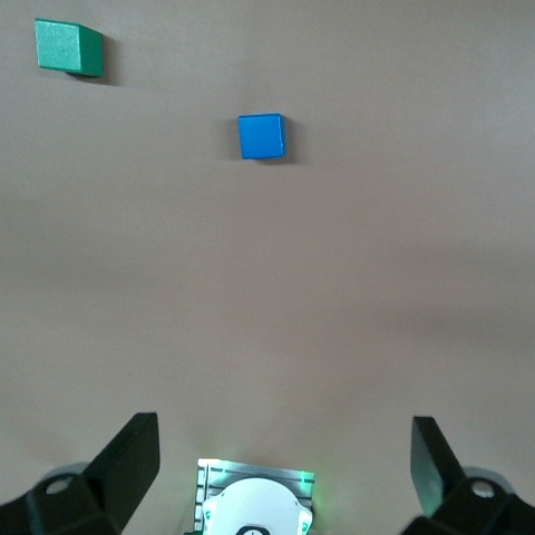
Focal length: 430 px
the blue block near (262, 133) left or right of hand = left
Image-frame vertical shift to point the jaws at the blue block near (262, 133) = up
